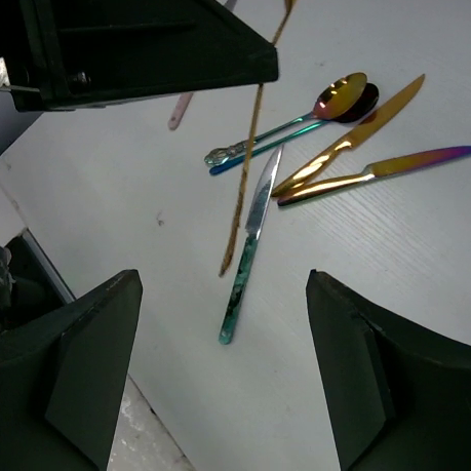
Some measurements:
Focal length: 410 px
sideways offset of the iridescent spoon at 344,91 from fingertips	right 13.3 centimetres
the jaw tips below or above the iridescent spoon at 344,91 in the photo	below
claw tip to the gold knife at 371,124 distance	36.3 centimetres
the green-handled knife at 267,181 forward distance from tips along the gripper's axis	25.6 centimetres
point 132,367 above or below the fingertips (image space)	below
